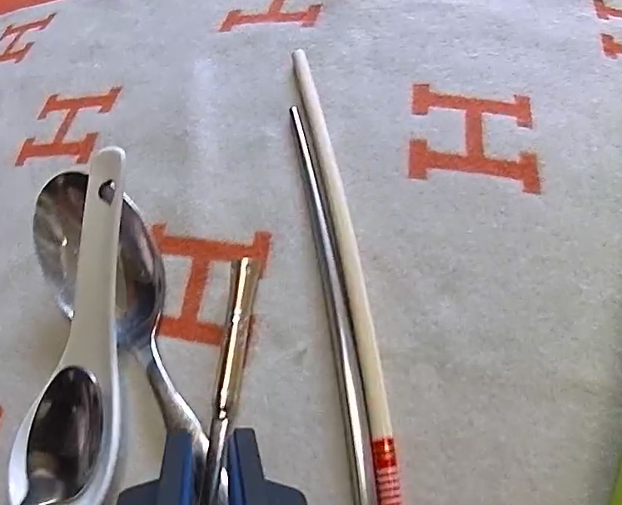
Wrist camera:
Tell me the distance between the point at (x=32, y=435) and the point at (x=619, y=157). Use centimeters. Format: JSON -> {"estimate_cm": 21.9}
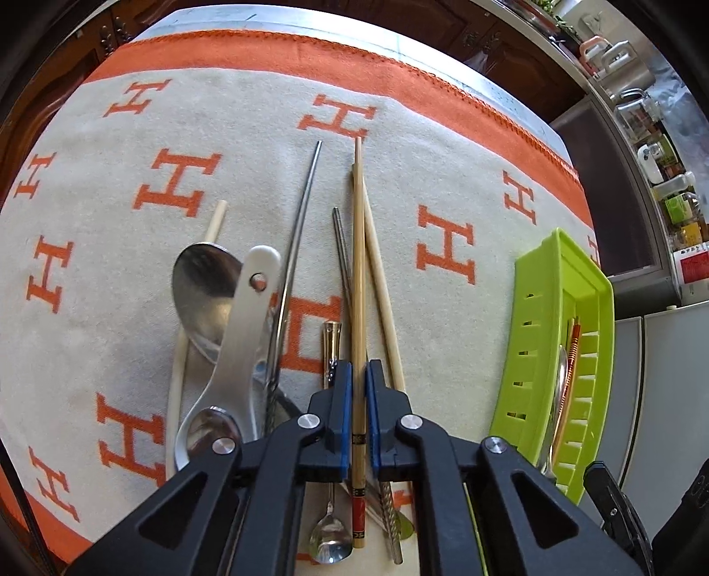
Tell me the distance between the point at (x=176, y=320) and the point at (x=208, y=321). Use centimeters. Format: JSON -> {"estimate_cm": 2.9}
